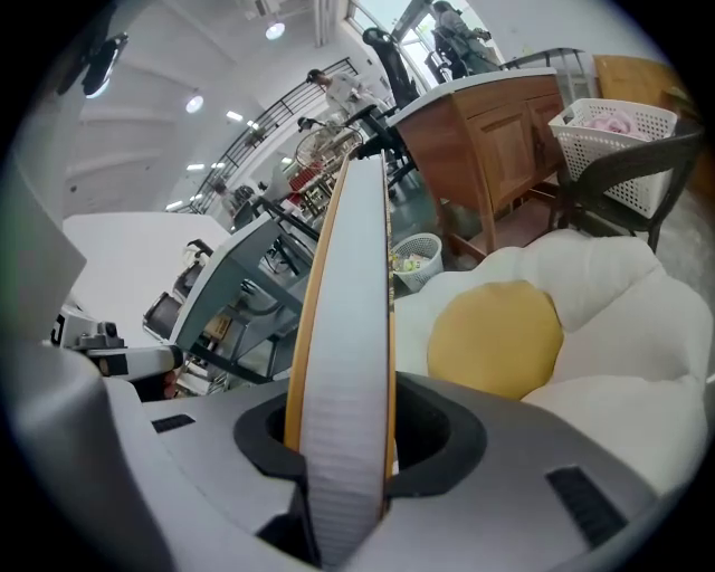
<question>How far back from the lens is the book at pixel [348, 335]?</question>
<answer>0.067m.</answer>
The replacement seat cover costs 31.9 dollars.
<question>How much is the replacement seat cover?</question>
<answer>31.9 dollars</answer>
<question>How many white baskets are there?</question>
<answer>There are two white baskets.</answer>
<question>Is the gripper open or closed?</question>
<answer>The gripper is partly open, with its jaws around a thick, book-like object.</answer>
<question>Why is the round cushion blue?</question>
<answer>It isn't blue; it's yellow.</answer>
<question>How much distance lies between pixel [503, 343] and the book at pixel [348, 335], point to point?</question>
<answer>0.469m.</answer>
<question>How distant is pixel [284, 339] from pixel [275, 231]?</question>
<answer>0.775m.</answer>
